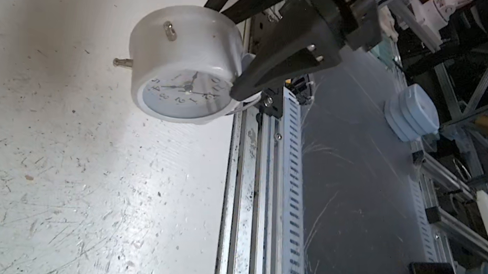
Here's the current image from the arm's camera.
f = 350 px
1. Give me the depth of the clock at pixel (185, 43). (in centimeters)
22.7 cm
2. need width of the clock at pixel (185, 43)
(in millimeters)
75 mm
